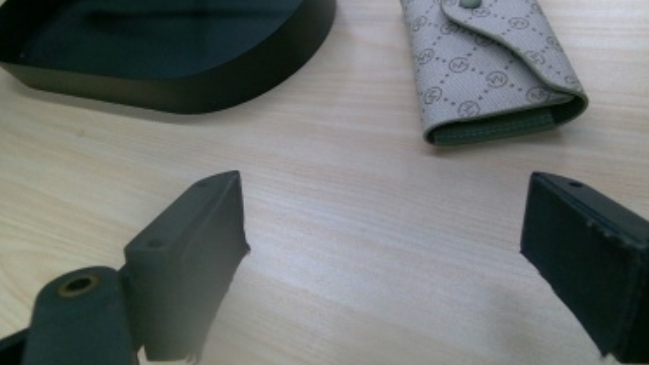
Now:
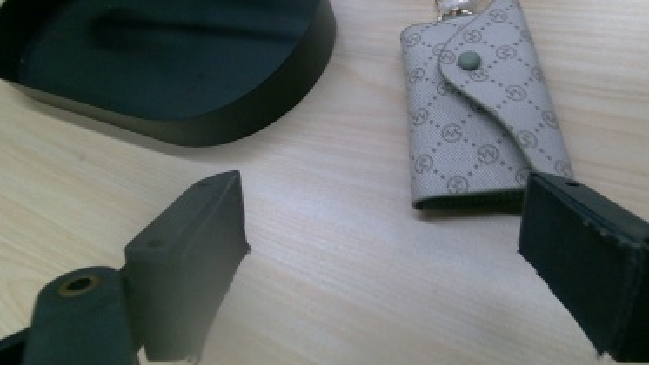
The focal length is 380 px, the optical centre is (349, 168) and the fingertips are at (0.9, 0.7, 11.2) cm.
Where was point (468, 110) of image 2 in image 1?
[473, 44]
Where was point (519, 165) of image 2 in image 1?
[529, 86]
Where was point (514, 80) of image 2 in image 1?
[515, 14]
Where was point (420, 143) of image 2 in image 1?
[427, 78]
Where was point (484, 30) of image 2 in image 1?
out of view
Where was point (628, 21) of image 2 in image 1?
out of view
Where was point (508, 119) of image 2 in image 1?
[515, 42]
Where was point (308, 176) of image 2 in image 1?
[315, 128]
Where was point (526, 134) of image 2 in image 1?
[533, 54]
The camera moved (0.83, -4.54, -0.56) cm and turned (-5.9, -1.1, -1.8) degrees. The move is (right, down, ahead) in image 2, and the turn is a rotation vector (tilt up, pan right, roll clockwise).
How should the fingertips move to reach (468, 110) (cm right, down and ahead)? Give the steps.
Same point in image 1: (473, 44)
Lens distortion: small
Corrected for the turn = (473, 44) rotated by (5.9, 1.1, 1.8) degrees = (491, 2)
Shift in y = 2 − 110 = -108 px
Pixels from centre = 2 − 168 = -166 px
Depth = (focal length × move down − pixels from centre × move ahead) / shift = (380 × (-4.54) − (-166) × (-0.56)) / (-108) = (-1725.2 − 92.96) / (-108) = -1818.16 / (-108) = 16.8 cm
Right of the camera = (x − centre x) × depth / focal length = (468 − 349) × 16.8 / 380 = 5.3 cm
Down from the camera = (y − centre y) × depth / focal length = (110 − 168) × 16.8 / 380 = -2.6 cm
From the fingertips = (right, down, depth) − fingertips = (5.3, -2.6, 16.8) − (0.9, 0.7, 11.2) = (4.4, -3.3, 5.6) cm
Would closing now pinch that exact spot? no
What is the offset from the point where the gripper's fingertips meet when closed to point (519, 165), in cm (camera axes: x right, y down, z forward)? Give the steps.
Same point in image 1: (529, 86)
Lens distortion: small
Corrected for the turn = (529, 86) rotated by (5.9, 1.1, 1.8) degrees = (546, 49)
Shift in y = 49 − 165 = -116 px
Pixels from centre = 49 − 168 = -119 px
Depth = (focal length × move down − pixels from centre × move ahead) / shift = (380 × (-4.54) − (-119) × (-0.56)) / (-116) = (-1725.2 − 66.64) / (-116) = -1791.84 / (-116) = 15.4 cm
Right of the camera = (x − centre x) × depth / focal length = (519 − 349) × 15.4 / 380 = 6.9 cm
Down from the camera = (y − centre y) × depth / focal length = (165 − 168) × 15.4 / 380 = -0.1 cm
From the fingertips = (right, down, depth) − fingertips = (6.9, -0.1, 15.4) − (0.9, 0.7, 11.2) = (6.0, -0.8, 4.2) cm
Would closing now pinch that exact spot? no
